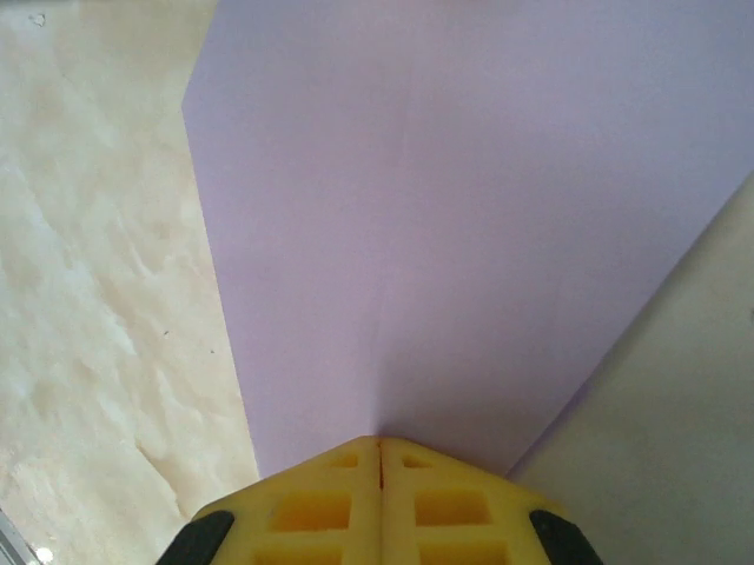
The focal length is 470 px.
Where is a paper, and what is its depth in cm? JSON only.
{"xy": [454, 188], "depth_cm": 7.9}
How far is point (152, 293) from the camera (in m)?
0.120
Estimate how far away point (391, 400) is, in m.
0.091
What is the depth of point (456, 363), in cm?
8.3
